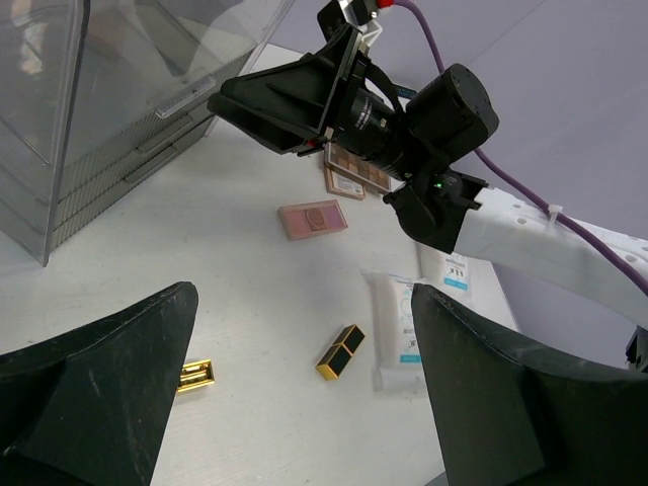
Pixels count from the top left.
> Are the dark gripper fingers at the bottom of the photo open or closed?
They are open.
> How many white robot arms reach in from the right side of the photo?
One
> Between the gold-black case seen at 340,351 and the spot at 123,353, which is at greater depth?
The gold-black case seen at 340,351.
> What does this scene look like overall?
A pale work surface holds several small items, including flat cases, shiny gold pieces and white soft packs. A clear-sided container with drawer-like fronts stands at the upper left. A white robot arm with a black gripper reaches in from the right, and two dark fingers frame the bottom of the view.
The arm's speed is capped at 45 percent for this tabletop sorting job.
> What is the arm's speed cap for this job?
The arm's speed is capped at 45 percent.
